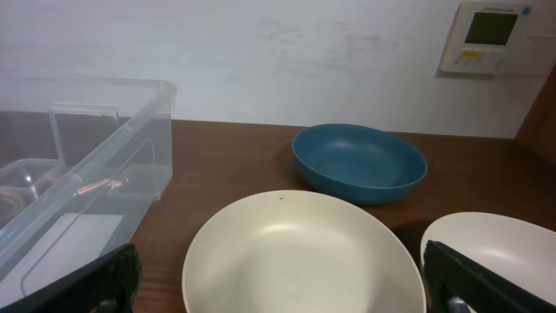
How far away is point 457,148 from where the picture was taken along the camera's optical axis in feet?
1.903

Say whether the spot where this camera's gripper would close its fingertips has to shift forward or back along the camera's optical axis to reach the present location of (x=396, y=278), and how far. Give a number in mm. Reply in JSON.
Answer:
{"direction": "forward", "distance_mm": 167}

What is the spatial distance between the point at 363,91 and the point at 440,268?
557 mm

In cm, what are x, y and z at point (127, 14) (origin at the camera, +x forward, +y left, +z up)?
(52.6, 27.9, 26.6)

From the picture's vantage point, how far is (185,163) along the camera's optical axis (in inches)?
18.24

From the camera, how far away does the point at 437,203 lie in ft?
1.348

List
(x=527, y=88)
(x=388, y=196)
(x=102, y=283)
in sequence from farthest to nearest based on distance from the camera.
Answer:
(x=527, y=88)
(x=388, y=196)
(x=102, y=283)

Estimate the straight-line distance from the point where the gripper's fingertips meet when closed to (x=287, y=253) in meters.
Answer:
0.229

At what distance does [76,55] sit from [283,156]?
0.464m

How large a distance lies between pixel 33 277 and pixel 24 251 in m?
0.035

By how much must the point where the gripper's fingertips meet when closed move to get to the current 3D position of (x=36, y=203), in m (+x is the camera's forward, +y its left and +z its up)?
(0.077, 0.147, 0.005)

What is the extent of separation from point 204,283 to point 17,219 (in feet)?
0.491

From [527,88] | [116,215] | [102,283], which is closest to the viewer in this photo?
[102,283]

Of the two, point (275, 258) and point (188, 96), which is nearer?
point (275, 258)

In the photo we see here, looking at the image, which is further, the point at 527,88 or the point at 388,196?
the point at 527,88

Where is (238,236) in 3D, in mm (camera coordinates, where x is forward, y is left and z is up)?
(308, 40, -88)

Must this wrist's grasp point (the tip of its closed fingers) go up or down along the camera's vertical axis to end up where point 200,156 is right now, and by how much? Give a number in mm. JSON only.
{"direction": "up", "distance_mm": 34}

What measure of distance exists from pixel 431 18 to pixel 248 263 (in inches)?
21.28

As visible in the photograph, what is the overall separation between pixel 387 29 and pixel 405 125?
0.214 metres

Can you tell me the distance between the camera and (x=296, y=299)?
0.264 meters

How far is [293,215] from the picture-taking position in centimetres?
33.8

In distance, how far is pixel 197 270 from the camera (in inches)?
10.02

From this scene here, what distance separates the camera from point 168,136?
1.297ft

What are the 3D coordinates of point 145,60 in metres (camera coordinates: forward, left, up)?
(0.567, 0.263, 0.192)

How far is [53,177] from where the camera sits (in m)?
0.405

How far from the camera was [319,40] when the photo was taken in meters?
0.546

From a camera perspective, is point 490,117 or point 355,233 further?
point 490,117
